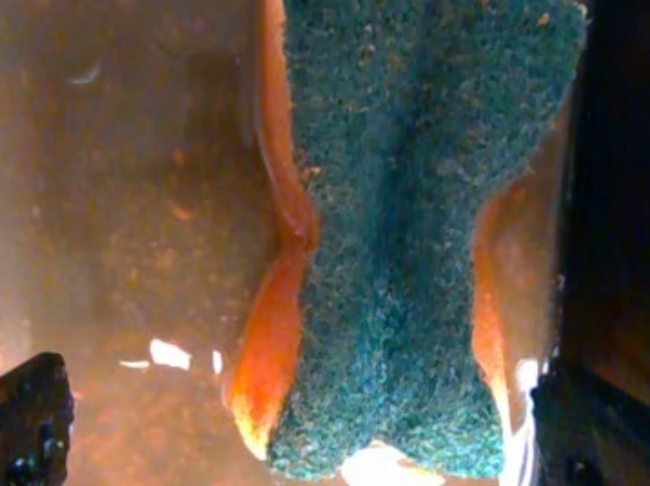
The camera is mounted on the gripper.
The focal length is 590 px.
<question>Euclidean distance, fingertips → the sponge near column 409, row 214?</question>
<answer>roughly 3.3 cm</answer>
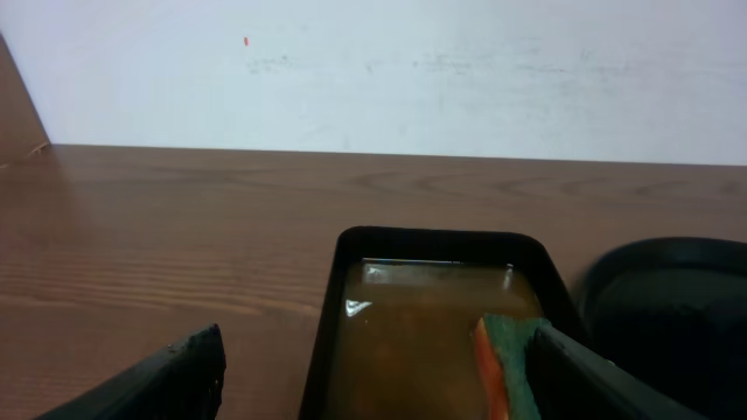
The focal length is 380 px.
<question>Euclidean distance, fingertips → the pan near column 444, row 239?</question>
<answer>roughly 26.7 cm</answer>
